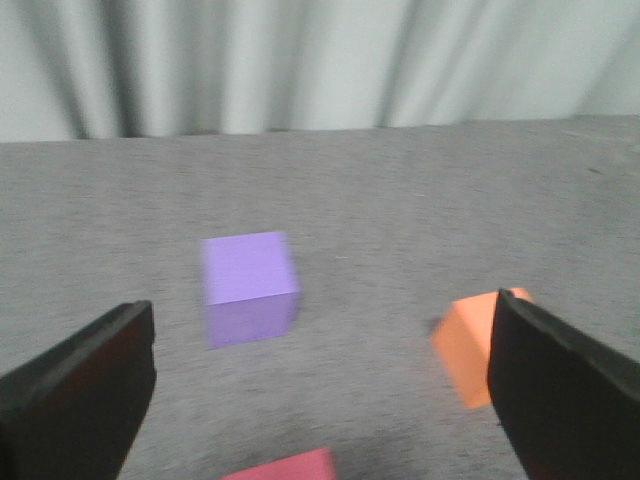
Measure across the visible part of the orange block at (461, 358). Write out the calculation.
Real size: about 7.6 cm
Endpoints: (459, 394), (465, 298)
Size in the image = sqrt((465 - 459)^2 + (394 - 298)^2) = 96 px
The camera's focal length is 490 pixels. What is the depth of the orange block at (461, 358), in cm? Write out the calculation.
Distance from the camera = focal length * real size / size in the image = 490 * 7.6 / 96 = 38.8 cm
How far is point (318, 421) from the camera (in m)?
0.35
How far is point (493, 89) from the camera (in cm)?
62.3
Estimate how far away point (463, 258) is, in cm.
48.0
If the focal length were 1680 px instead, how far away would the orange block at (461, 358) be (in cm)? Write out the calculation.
Distance from the camera = focal length * real size / size in the image = 1680 * 7.6 / 96 = 133.0 cm
